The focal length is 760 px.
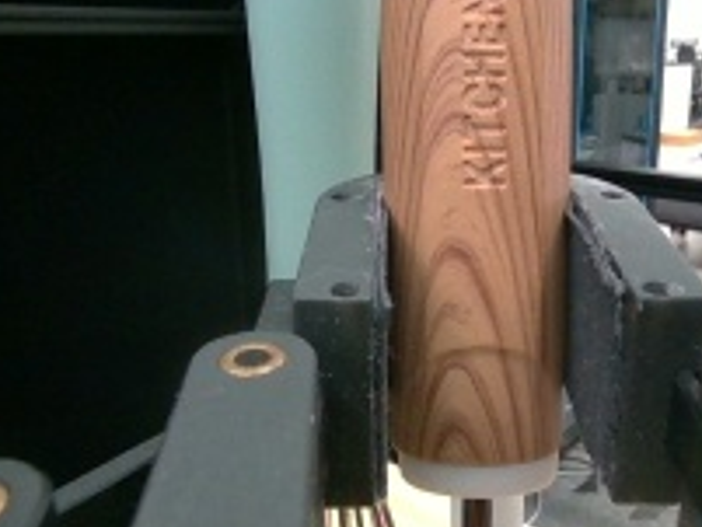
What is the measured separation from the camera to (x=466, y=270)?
9.3cm

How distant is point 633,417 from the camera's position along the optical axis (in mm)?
79

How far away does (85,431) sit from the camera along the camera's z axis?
126.1 cm

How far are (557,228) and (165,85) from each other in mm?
1226

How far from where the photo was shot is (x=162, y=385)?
4.447 ft

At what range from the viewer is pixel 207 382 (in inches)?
2.84

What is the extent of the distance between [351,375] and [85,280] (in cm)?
119.8

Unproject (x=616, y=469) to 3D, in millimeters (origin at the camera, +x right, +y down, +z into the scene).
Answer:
(29, 22, 81)

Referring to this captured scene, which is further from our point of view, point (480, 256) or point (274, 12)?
point (274, 12)

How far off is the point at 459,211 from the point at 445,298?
11mm

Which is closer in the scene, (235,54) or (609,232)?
(609,232)

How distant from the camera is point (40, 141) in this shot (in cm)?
111.5

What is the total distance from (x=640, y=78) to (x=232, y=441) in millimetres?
1969

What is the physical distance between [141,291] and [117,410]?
197 mm

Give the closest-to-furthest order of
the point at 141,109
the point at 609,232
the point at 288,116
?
the point at 609,232 → the point at 288,116 → the point at 141,109

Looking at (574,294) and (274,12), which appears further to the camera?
(274,12)

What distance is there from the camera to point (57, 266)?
1.17 m

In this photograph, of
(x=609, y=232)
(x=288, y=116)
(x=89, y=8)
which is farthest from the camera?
(x=89, y=8)

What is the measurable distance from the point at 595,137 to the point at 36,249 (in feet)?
3.95

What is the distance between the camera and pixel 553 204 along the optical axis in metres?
0.09

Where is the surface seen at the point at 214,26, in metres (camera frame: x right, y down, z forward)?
(-0.222, -0.394, 1.263)

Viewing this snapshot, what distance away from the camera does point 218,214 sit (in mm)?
1372

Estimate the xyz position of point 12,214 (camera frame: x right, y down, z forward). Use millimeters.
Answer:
(-469, -70, 1107)
